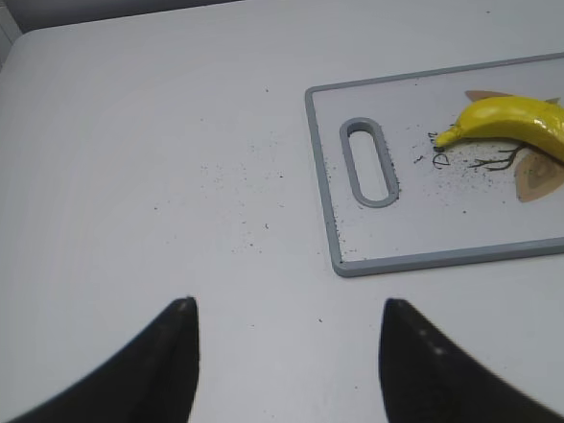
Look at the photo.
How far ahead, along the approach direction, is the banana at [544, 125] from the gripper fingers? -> approx. 296 mm
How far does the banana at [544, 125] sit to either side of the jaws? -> right 217 mm
